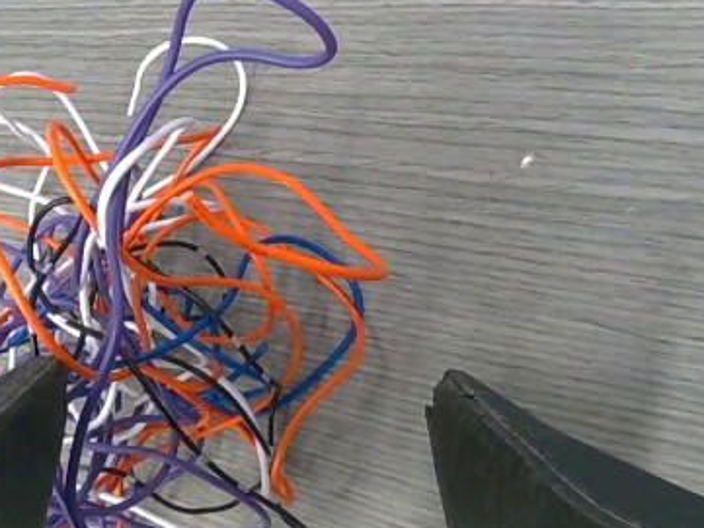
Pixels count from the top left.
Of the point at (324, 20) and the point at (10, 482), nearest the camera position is the point at (10, 482).
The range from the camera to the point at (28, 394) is 0.121 m.
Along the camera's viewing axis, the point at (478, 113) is 0.200 m out.
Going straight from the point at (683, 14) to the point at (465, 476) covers 0.124 m.
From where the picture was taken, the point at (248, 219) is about 0.218 m away.
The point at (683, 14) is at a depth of 0.187 m.
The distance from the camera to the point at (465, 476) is 0.127 m.
